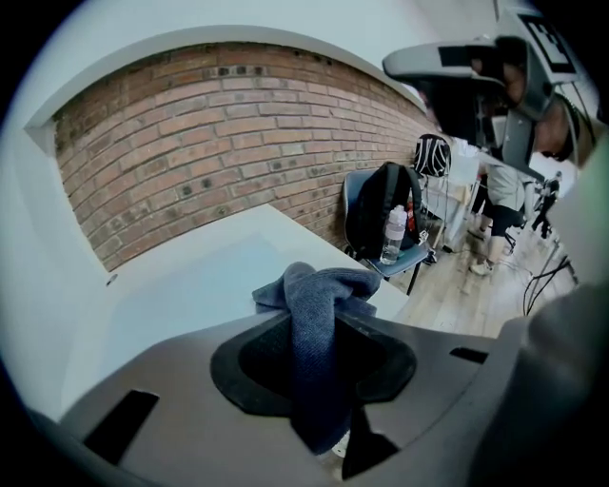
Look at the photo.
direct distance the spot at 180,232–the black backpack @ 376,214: 86.0 centimetres
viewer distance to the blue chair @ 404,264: 66.6 centimetres
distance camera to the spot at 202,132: 36.0 centimetres
